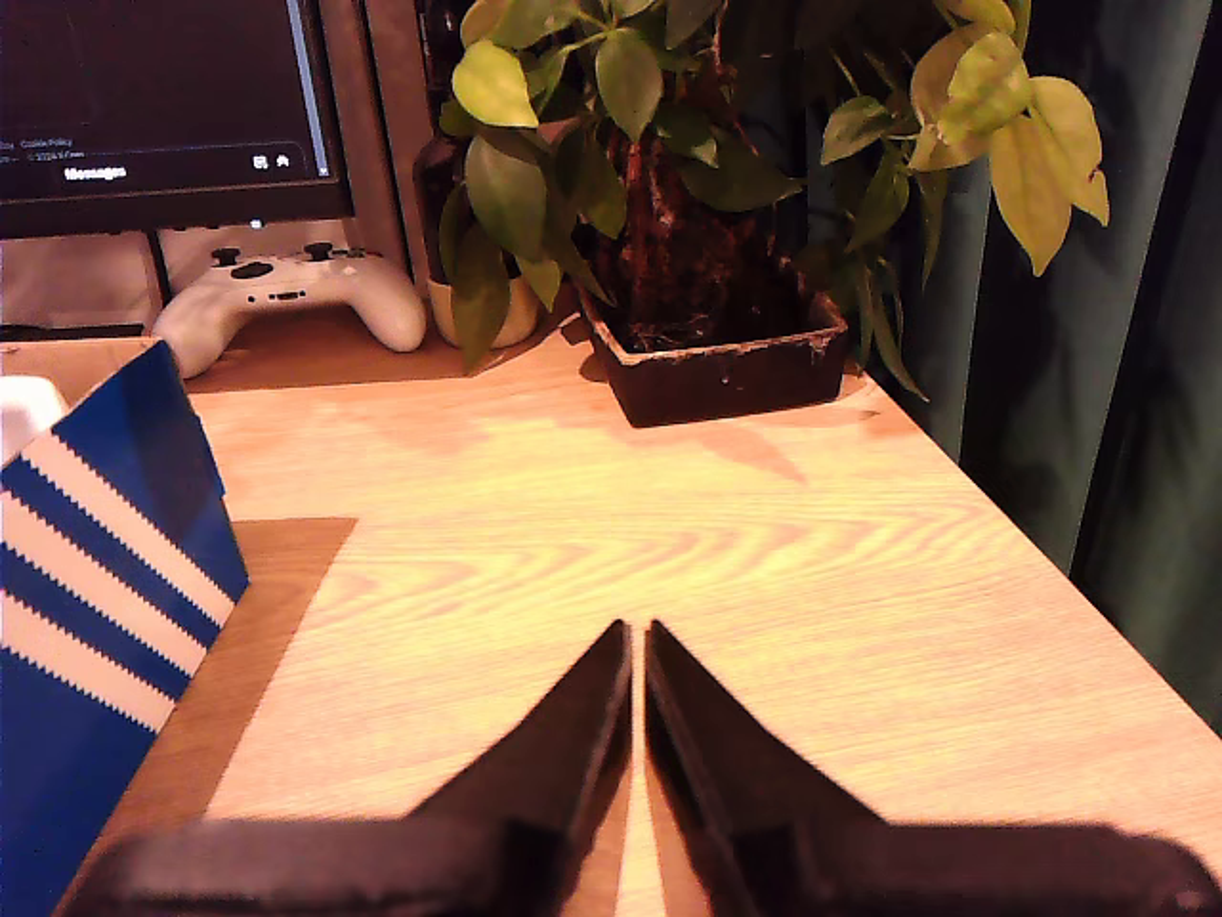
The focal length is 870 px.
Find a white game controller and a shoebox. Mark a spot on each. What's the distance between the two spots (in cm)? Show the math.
White game controller: at (201, 319), depth ≈ 52.3 cm
Shoebox: at (121, 562), depth ≈ 27.6 cm
Gap across the image ≈ 14.9 cm
Depth gap = 52.3 − 27.6 = 24.7 cm
Straight-line distance = √(gap across the image² + depth gap²) = √(14.9² + 24.7²) = 28.8 cm
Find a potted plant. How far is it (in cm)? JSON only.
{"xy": [600, 113], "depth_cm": 39.2}
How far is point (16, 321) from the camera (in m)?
0.580
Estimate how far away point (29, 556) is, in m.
0.235
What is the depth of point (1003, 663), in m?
0.305
